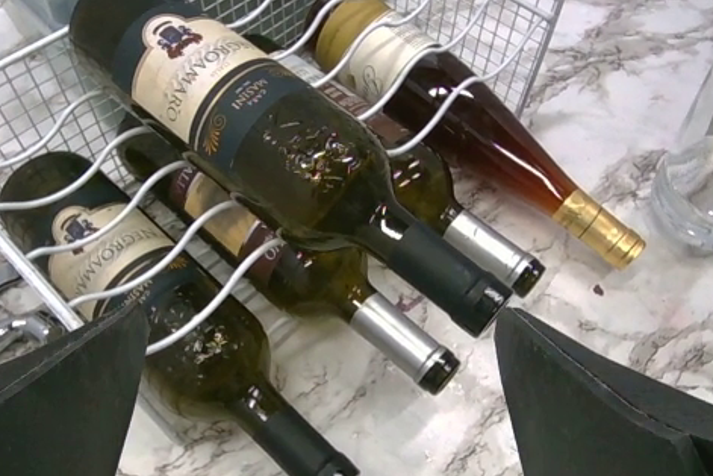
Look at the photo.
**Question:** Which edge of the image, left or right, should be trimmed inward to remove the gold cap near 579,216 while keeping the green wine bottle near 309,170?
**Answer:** Right

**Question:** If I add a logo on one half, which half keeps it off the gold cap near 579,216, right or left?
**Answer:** Left

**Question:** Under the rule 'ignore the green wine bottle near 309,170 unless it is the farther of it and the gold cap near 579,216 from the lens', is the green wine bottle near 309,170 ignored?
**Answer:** Yes

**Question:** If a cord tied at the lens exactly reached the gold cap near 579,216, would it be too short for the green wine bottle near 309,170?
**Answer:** No

